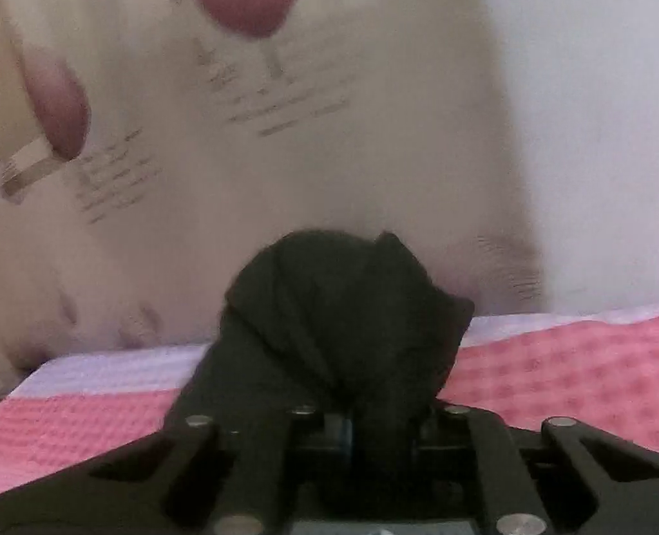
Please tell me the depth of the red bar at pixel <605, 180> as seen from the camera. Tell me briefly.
I can't see the red bar here.
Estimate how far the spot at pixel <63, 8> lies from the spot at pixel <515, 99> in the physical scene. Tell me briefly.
They're about 45.3 cm apart.
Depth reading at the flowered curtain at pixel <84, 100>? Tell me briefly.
Depth: 43.2 cm.
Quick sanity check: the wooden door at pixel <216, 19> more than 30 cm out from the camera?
I'd need a view that shows the wooden door, and this one doesn't.
